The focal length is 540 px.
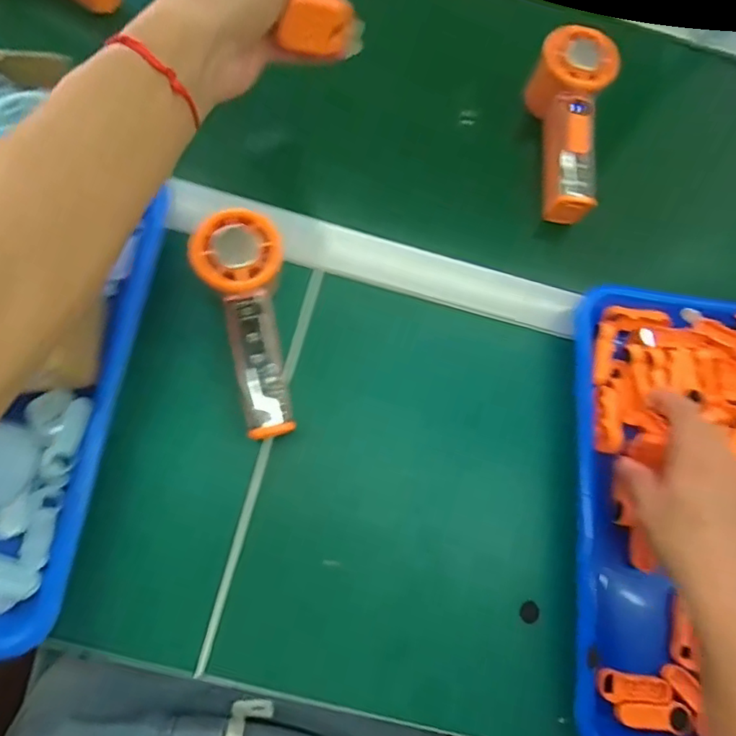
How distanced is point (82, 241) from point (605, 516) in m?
0.373

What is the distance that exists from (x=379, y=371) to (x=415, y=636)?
0.193 meters

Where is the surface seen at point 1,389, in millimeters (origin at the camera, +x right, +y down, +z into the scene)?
(-146, 9, 217)

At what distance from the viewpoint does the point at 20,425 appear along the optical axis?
0.369m

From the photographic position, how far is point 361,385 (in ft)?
1.383

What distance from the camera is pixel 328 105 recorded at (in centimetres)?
59.9

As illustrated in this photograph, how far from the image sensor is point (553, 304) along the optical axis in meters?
0.420

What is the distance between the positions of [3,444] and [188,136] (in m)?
0.246

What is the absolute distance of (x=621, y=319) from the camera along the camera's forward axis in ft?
1.409

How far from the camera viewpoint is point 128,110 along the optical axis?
0.228 metres

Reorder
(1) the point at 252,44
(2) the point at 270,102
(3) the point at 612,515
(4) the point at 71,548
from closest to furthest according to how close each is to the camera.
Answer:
(1) the point at 252,44
(4) the point at 71,548
(3) the point at 612,515
(2) the point at 270,102

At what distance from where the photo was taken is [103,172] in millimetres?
226

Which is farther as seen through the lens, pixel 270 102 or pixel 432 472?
pixel 270 102

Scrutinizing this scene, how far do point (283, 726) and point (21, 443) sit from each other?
0.953ft

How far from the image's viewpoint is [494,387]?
414mm

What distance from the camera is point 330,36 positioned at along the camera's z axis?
0.308 metres

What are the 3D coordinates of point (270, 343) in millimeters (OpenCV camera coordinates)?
(-66, -17, 370)

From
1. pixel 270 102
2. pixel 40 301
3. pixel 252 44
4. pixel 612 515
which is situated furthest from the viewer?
pixel 270 102

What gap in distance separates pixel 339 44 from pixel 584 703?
0.436 metres

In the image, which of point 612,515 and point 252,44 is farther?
point 612,515

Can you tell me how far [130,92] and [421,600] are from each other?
1.149 feet

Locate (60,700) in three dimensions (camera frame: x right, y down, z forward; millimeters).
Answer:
(-240, 259, 425)

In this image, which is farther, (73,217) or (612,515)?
(612,515)
